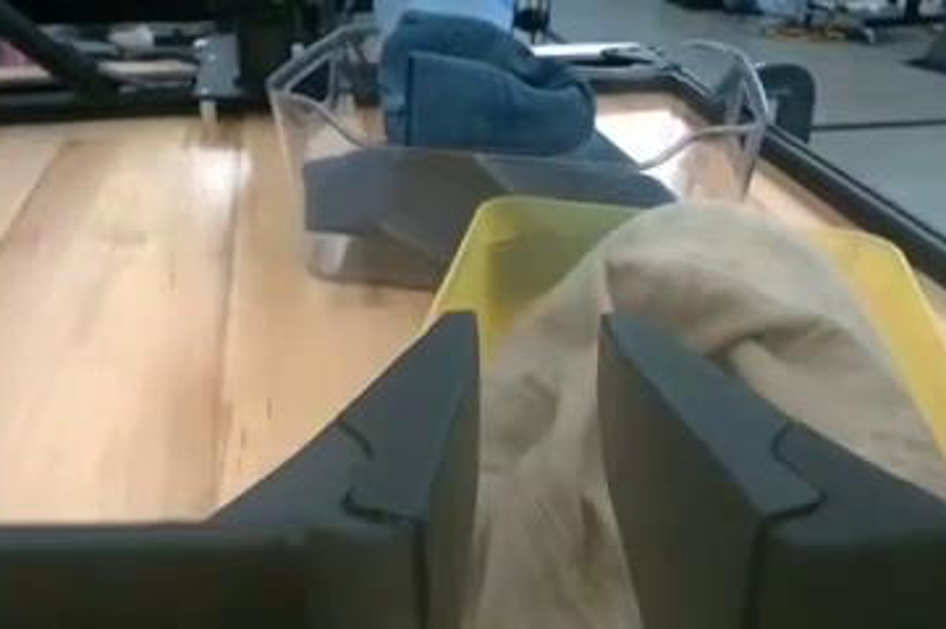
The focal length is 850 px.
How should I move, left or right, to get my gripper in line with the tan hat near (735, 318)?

right

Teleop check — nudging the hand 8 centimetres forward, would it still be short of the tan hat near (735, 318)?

yes

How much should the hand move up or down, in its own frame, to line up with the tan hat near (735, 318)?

down: 6.6 centimetres

